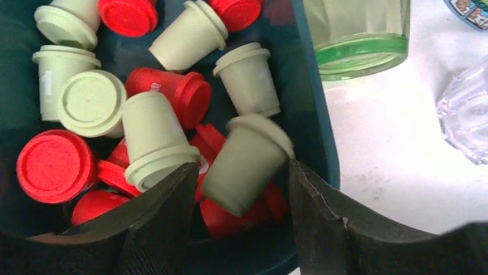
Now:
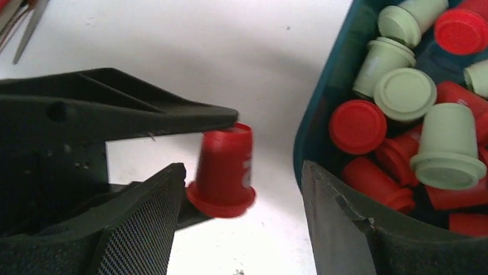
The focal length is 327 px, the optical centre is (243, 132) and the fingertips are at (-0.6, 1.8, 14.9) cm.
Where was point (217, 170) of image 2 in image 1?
out of view
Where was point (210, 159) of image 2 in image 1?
out of view
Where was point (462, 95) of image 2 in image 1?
[154, 78]
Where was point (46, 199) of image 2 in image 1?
out of view
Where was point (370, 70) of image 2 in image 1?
[48, 89]
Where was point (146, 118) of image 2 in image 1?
out of view
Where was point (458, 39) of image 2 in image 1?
[127, 21]
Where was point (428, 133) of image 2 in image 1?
[131, 137]
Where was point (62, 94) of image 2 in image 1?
out of view
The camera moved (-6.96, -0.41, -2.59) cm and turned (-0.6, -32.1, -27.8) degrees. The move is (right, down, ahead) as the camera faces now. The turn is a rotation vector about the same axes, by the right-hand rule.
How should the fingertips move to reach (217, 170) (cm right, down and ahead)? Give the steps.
In image 1: out of view, so can't triangulate
Depth: about 16.3 cm
Right of the camera = (x - centre x) * depth / focal length = (217 - 243) * 16.3 / 327 = -1.3 cm
Down from the camera = (y - centre y) * depth / focal length = (170 - 132) * 16.3 / 327 = 1.9 cm
Offset = (right, down, depth) - fingertips = (-1.3, 1.9, 16.3) - (-0.6, 1.8, 14.9) = (-0.7, 0.1, 1.4) cm
Is that point where the fingertips would close? maybe
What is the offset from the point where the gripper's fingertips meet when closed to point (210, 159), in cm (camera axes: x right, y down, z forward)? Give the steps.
In image 1: out of view, so can't triangulate
Depth: about 16.3 cm
Right of the camera = (x - centre x) * depth / focal length = (210 - 243) * 16.3 / 327 = -1.6 cm
Down from the camera = (y - centre y) * depth / focal length = (159 - 132) * 16.3 / 327 = 1.3 cm
Offset = (right, down, depth) - fingertips = (-1.6, 1.3, 16.3) - (-0.6, 1.8, 14.9) = (-1.0, -0.5, 1.4) cm
Is that point where the fingertips would close? maybe
